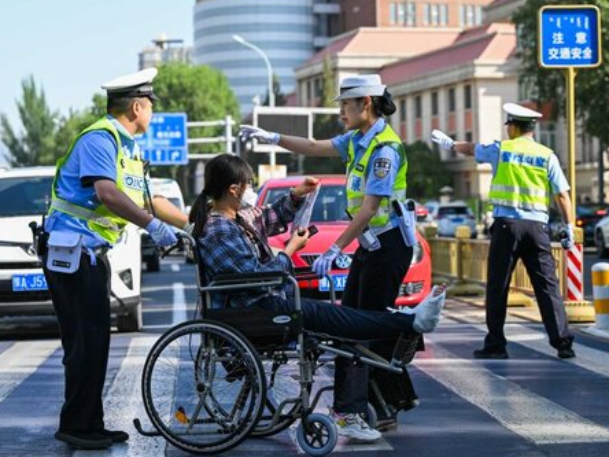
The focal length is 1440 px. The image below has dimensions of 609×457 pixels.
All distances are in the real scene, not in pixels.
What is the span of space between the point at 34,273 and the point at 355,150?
6.26m

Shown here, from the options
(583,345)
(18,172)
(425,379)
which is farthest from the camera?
(18,172)

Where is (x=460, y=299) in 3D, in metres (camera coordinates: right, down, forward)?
(2.04, 0.93, 18.93)

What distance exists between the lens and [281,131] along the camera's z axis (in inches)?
1871

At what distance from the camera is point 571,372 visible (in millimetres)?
10416

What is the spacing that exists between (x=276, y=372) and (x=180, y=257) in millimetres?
38756

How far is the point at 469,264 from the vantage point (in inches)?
772

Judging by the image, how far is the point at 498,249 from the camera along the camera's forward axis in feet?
37.6

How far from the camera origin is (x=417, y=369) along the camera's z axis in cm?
1072

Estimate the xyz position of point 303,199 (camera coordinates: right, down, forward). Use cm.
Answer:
(0, -15, 771)

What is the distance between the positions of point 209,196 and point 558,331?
4698 mm

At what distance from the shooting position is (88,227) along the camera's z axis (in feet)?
24.3

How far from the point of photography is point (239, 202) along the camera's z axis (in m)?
7.49

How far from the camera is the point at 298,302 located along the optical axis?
7098mm

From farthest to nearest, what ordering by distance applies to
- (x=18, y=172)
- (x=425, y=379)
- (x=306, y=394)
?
(x=18, y=172)
(x=425, y=379)
(x=306, y=394)

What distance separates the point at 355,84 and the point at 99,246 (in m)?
1.73

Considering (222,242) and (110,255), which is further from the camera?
(110,255)

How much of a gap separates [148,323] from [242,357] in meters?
8.75

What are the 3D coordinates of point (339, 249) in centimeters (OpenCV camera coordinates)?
(18, 11, 762)

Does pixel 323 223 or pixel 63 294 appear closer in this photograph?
pixel 63 294

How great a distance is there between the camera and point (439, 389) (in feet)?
31.3

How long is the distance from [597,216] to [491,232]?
29269mm

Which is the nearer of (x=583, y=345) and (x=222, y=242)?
(x=222, y=242)
